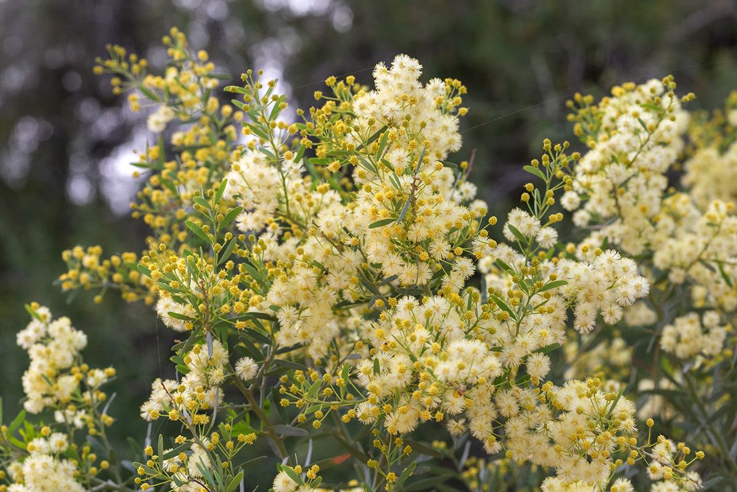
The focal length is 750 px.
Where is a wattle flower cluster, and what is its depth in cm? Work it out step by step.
Pixel: (55, 363)
Edge pixels: (37, 306), (73, 417)
Apparent size = sqrt((73 - 37)**2 + (417 - 306)**2) = 117 px
Physical size ~ 5.0 cm
Distance from the camera = focal length * physical size / apparent size = 750 * 5.0 / 117 = 32.1 cm
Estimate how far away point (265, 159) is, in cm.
28.0
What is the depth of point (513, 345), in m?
0.249
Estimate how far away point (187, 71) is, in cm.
36.2
